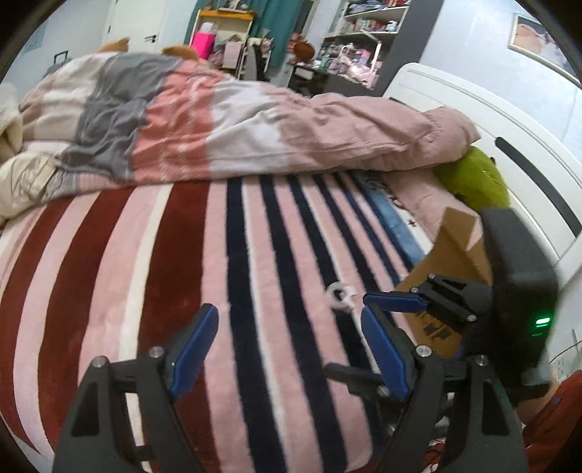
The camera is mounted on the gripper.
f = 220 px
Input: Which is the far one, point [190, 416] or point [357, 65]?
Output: Point [357, 65]
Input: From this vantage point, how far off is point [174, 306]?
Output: 8.8 in
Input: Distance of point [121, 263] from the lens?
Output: 9.1 in
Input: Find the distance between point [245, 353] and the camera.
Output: 8.5 in
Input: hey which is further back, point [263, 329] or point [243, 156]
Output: Point [243, 156]
